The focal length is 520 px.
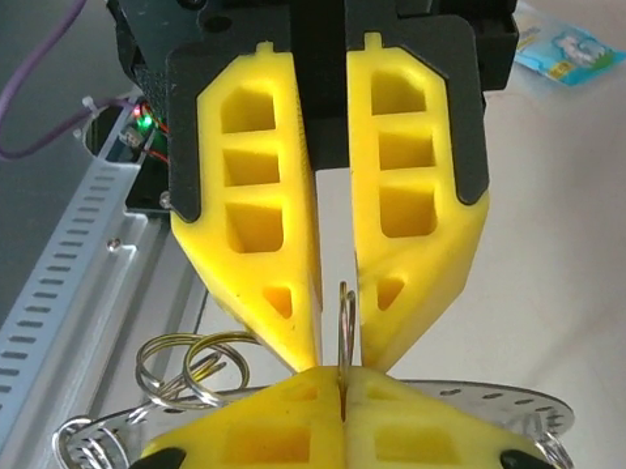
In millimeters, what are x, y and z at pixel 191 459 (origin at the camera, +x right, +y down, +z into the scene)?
(-15, 27, 64)

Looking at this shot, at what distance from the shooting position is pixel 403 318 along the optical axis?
91 millimetres

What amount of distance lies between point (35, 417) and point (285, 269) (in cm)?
28.9

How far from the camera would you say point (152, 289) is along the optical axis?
361mm

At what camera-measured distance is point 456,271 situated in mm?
96

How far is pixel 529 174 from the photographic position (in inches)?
15.77

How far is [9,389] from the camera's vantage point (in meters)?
0.325

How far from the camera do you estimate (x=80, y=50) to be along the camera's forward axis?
0.538 metres

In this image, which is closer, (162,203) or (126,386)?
(126,386)

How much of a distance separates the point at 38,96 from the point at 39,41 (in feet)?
0.329

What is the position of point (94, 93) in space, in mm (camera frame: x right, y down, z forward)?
(-209, -136, 493)

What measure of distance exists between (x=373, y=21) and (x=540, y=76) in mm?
428

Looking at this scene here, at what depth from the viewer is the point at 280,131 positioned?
0.328 feet

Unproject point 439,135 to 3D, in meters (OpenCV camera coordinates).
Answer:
(0.024, -0.019, 0.096)

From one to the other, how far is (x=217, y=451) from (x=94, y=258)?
1.137ft

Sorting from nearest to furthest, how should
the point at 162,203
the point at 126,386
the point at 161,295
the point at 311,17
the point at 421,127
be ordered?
the point at 421,127
the point at 311,17
the point at 126,386
the point at 161,295
the point at 162,203

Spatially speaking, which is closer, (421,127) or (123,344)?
(421,127)

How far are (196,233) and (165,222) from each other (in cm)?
31.2

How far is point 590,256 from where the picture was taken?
0.353 meters

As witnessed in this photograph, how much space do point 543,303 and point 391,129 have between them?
282 millimetres

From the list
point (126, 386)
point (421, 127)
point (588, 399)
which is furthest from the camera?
point (126, 386)

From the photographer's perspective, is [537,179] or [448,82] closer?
[448,82]

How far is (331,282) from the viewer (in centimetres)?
35.4
